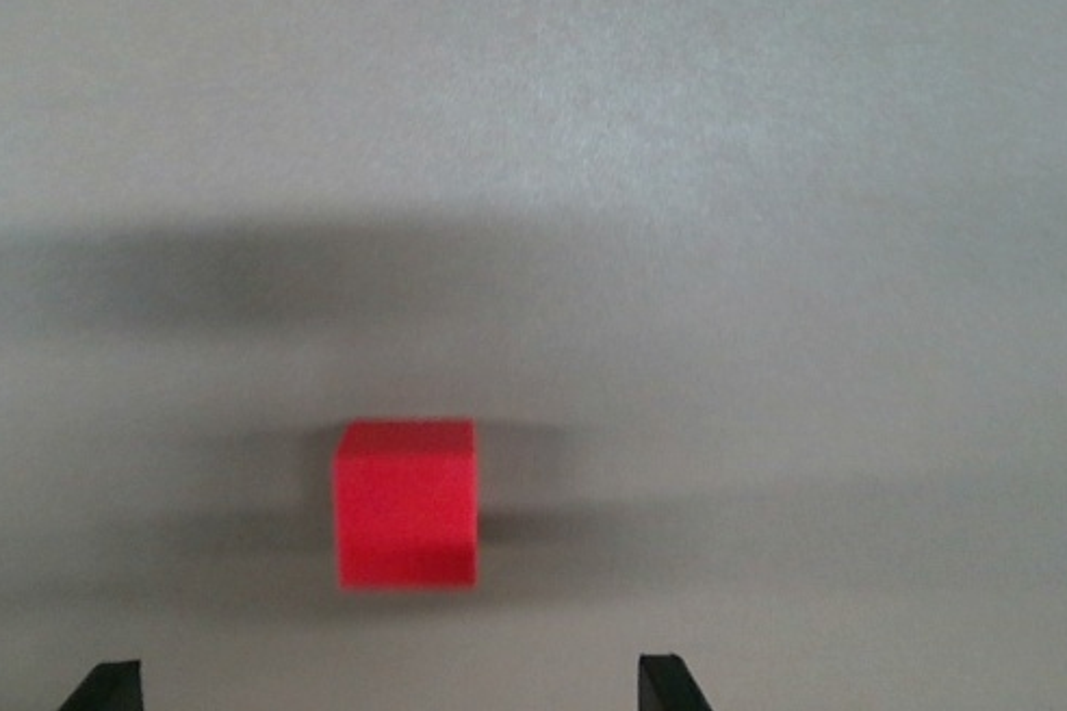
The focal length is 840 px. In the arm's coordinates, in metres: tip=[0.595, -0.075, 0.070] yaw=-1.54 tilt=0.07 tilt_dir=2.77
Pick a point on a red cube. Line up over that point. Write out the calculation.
Red cube: at (406, 473)
Going straight down, the gripper lands at: (405, 588)
Gap right in the picture ~ 0.001 m
Gap up in the picture ~ 0.028 m
Picture right, in the arm's axes = (cos(yaw), sin(yaw)) = (cos(-1.54), sin(-1.54)) = (0.031, -1.000)
Picture up, in the arm's axes = (-sin(yaw), cos(yaw)) = (1.000, 0.031)
Move = gap right * picture right + gap up * picture up = 0.001 * (0.031, -1.000) + 0.028 * (1.000, 0.031) = (0.028, 0.000) m
Goal = tip + move = (0.595, -0.075) + (0.028, 0.000) = (0.623, -0.075) m
Length of the move = sqrt(0.028**2 + 0.000**2) = 0.028 m
Lined up before moving (within 0.02 m)? 0.028 >= 0.02, so no
